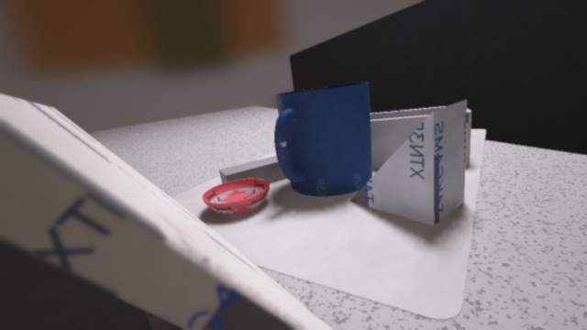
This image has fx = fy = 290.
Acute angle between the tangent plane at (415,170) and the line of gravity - 0 deg
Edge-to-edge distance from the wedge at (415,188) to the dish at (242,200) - 7.5 cm
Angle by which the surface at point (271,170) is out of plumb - 0 deg
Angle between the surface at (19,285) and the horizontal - 90 deg
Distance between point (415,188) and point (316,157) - 9.3 cm
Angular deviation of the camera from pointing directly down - 74 deg
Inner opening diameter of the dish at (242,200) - 6.3 cm
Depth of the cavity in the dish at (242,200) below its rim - 1.3 cm
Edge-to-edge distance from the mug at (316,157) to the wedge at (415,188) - 0.9 cm
